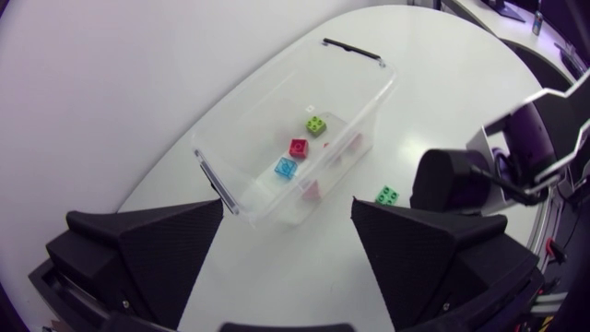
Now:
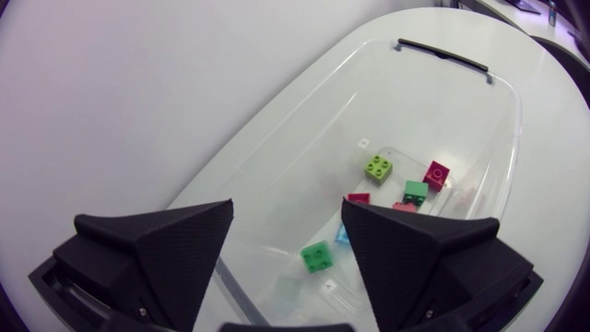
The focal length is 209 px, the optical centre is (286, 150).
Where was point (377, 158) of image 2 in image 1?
[315, 117]
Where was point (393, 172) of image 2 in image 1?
[326, 129]
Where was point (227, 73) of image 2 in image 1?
[216, 53]
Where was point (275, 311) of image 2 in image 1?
[237, 222]
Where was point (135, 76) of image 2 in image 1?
[148, 53]
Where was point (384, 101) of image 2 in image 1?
[320, 79]
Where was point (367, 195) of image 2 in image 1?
[304, 141]
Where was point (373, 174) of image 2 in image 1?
[311, 128]
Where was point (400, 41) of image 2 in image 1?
[324, 39]
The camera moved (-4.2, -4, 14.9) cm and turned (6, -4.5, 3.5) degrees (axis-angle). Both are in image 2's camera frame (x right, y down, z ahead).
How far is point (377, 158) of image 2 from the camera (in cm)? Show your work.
Same point in image 1: (315, 117)
Lens distortion: too large to triangulate
Estimated depth ~ 28.8 cm
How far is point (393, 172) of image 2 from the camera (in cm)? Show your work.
Same point in image 1: (326, 129)
Lens distortion: too large to triangulate
Estimated depth ~ 28.7 cm
